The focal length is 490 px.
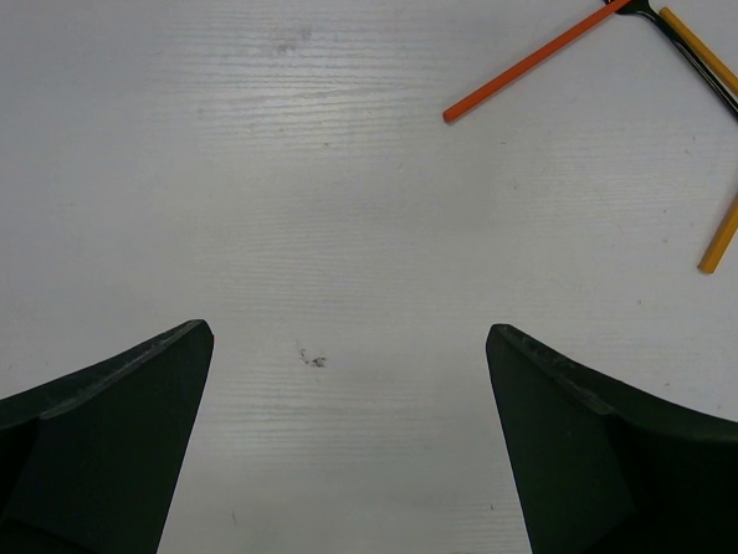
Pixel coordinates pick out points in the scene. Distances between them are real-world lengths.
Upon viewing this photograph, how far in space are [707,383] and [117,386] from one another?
12.78 inches

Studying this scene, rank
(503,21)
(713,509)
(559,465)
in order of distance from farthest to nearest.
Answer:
(503,21), (559,465), (713,509)

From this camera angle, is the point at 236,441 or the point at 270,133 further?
the point at 236,441

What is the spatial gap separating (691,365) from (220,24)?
1.125 ft

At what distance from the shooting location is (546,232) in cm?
28.4

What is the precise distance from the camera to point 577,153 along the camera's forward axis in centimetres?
27.9

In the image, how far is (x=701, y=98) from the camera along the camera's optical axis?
0.274 m

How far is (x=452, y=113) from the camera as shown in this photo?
10.84 inches

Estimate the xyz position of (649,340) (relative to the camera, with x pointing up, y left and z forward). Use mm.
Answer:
(-38, -168, 290)

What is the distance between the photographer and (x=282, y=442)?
30.2cm

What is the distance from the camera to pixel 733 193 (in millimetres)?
279

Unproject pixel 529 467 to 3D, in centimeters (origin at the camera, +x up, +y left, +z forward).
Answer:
(-4.5, -3.8, 11.4)

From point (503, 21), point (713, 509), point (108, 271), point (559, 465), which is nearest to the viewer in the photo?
point (713, 509)

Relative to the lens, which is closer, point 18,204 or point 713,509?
point 713,509

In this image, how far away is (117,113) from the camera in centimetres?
28.2

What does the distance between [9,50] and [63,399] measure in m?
0.294

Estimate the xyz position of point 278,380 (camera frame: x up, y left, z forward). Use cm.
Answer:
(-6.4, 5.5, 29.7)

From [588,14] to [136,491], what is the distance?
30.9 cm

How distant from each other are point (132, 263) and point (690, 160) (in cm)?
33.4

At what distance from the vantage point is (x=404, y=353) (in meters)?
0.294

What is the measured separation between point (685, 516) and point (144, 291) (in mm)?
292

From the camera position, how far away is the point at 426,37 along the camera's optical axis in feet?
0.898

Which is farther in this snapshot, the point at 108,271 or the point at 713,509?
the point at 108,271
